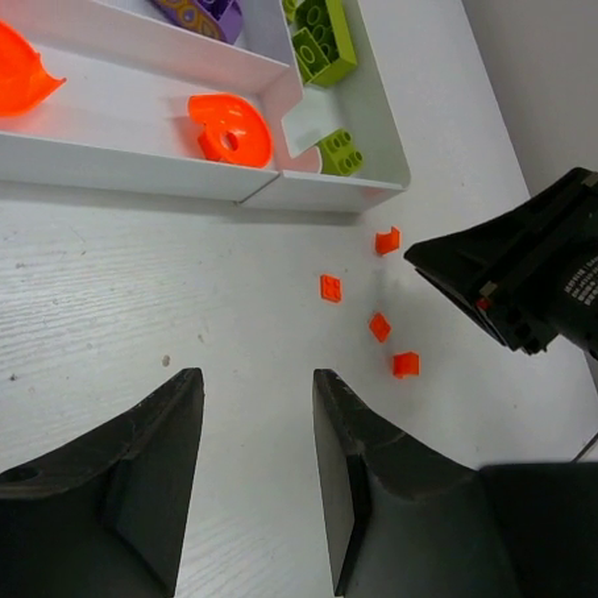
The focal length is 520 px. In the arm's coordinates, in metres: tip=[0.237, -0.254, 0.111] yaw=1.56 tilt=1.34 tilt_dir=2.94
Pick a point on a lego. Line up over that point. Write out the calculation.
Lego: at (341, 157)
Spot straight below the gripper: (115, 431)
Error right in the image ≈ 0.129 m
Error up in the image ≈ 0.200 m
Image right, in the arm's axes = (cos(yaw), sin(yaw)) = (cos(1.56), sin(1.56)) = (0.011, 1.000)
Image up, in the arm's axes = (-sin(yaw), cos(yaw)) = (-1.000, 0.011)
Move = error right * image right + error up * image up = 0.129 * (0.011, 1.000) + 0.200 * (-1.000, 0.011) = (-0.199, 0.131) m
Goal = tip + move = (0.237, -0.254) + (-0.199, 0.131) = (0.038, -0.123) m
Length of the move = sqrt((-0.199)^2 + 0.131^2) = 0.238 m
Already lined up (within 0.02 m)? 0.238 >= 0.02, so no
